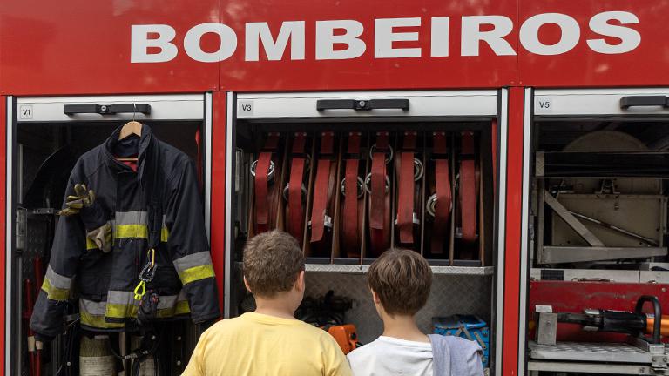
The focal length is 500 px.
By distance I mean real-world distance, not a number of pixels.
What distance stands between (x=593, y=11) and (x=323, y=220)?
1.57 metres

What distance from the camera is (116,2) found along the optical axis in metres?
2.49

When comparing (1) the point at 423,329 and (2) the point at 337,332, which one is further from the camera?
(1) the point at 423,329

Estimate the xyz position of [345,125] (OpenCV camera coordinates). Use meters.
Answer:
(0.06, -0.37, 2.97)

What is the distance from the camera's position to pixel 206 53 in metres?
2.43

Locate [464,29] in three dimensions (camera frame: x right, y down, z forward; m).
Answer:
(0.59, -0.73, 2.29)

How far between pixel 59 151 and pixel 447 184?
218 cm

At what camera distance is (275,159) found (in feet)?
9.16

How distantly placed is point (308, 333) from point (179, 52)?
1557 mm

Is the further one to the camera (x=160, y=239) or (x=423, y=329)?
(x=423, y=329)

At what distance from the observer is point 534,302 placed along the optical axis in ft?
8.52

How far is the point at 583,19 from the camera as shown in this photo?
2230mm

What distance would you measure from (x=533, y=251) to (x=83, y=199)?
8.21 feet

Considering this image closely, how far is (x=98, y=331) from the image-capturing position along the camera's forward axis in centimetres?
243

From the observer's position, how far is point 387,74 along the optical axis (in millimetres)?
2340

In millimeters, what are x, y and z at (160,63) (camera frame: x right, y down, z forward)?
(-851, -612, 2461)

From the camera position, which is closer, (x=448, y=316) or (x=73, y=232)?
(x=73, y=232)

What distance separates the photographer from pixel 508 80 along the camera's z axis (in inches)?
89.1

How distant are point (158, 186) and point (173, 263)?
1.25ft

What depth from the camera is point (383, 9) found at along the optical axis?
234 centimetres

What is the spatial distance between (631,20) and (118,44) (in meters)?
2.38
